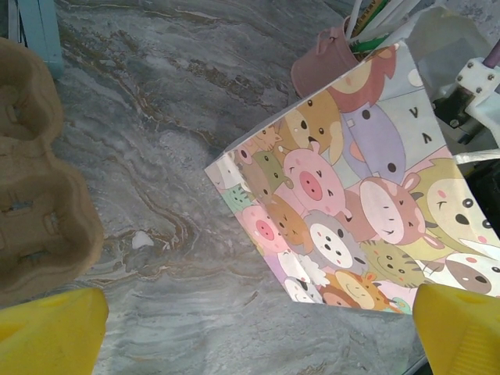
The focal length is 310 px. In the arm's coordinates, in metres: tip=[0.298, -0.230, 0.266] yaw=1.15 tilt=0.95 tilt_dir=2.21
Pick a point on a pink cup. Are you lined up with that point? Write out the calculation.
Pink cup: at (330, 58)
Going straight down, the gripper lands at: (111, 298)
Error right in the image ≈ 0.233 m
Error up in the image ≈ 0.326 m
Image right, in the arm's axes = (cos(yaw), sin(yaw)) = (cos(1.15), sin(1.15)) = (0.408, 0.913)
Image up, in the arm's axes = (-sin(yaw), cos(yaw)) = (-0.913, 0.408)
Move = error right * image right + error up * image up = 0.233 * (0.408, 0.913) + 0.326 * (-0.913, 0.408) = (-0.203, 0.346) m
New position = tip + move = (0.298, -0.230) + (-0.203, 0.346) = (0.095, 0.116) m
Distance to move = sqrt((-0.203)^2 + 0.346^2) = 0.401 m
Lined up (within 0.02 m)? 0.401 >= 0.02, so no
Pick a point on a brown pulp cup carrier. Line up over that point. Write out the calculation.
Brown pulp cup carrier: at (51, 228)
Going straight down, the gripper lands at: (111, 298)
Error right in the image ≈ -0.060 m
Error up in the image ≈ 0.059 m
Image right, in the arm's axes = (cos(yaw), sin(yaw)) = (cos(1.15), sin(1.15)) = (0.408, 0.913)
Image up, in the arm's axes = (-sin(yaw), cos(yaw)) = (-0.913, 0.408)
Move = error right * image right + error up * image up = -0.060 * (0.408, 0.913) + 0.059 * (-0.913, 0.408) = (-0.078, -0.031) m
New position = tip + move = (0.298, -0.230) + (-0.078, -0.031) = (0.220, -0.261) m
Distance to move = sqrt((-0.078)^2 + (-0.031)^2) = 0.084 m
Lined up before the move (within 0.02 m)? 0.084 >= 0.02, so no
